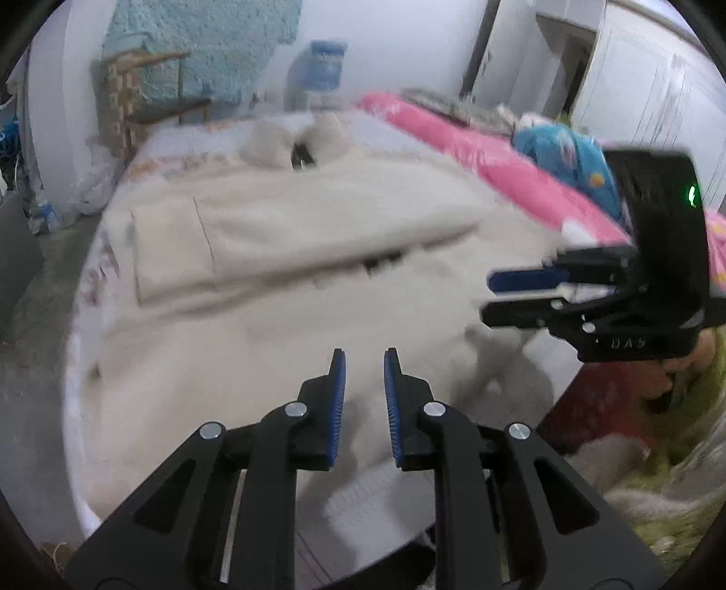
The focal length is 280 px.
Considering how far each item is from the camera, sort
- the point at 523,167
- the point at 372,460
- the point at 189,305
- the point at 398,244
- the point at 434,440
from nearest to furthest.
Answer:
1. the point at 434,440
2. the point at 372,460
3. the point at 189,305
4. the point at 398,244
5. the point at 523,167

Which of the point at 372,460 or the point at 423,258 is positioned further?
the point at 423,258

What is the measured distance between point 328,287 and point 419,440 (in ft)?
0.50

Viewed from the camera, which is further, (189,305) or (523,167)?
(523,167)

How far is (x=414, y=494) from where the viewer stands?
12.4cm

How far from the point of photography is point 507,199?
40.4 cm

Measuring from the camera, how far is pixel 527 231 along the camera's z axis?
0.32 m

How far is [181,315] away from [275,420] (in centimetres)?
13.4

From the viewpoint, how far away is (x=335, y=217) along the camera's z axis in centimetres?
25.9

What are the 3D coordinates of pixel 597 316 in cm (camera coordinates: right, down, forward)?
(12.4, 1.4, 11.0)

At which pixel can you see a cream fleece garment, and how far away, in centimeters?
(291, 254), 20.4 centimeters

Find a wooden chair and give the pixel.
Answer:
(136, 105)

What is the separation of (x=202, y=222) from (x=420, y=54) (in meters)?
2.40

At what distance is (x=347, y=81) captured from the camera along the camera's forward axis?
1.60 m

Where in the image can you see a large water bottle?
(318, 77)

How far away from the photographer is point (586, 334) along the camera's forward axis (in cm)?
10.2

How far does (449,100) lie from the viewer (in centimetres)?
71.8

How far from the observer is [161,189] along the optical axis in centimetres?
23.2

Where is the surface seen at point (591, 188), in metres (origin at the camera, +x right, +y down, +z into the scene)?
(0.729, -0.323, 0.629)

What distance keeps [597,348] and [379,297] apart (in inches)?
5.84
